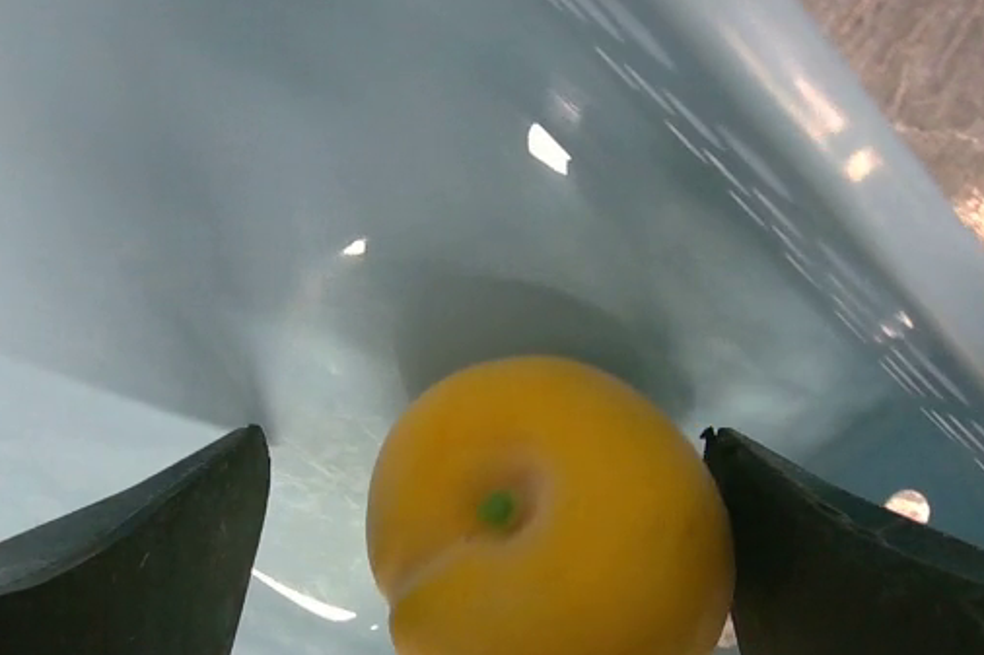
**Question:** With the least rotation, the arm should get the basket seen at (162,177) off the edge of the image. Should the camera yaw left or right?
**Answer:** right

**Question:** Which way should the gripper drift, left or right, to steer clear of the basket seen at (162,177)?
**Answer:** right

